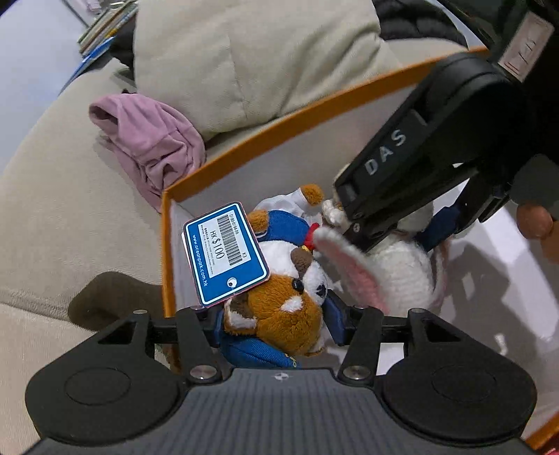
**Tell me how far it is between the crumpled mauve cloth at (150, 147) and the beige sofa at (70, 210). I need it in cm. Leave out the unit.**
14.3

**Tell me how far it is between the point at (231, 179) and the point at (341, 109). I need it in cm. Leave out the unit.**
9.2

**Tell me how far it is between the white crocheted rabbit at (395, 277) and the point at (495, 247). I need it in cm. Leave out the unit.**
11.7

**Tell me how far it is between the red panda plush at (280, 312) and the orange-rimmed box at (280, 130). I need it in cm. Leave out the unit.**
11.5

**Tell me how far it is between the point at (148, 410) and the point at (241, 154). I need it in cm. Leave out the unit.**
15.9

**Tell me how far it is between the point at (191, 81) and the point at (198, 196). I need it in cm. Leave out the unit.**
24.8

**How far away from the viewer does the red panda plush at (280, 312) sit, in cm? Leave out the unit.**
11.7

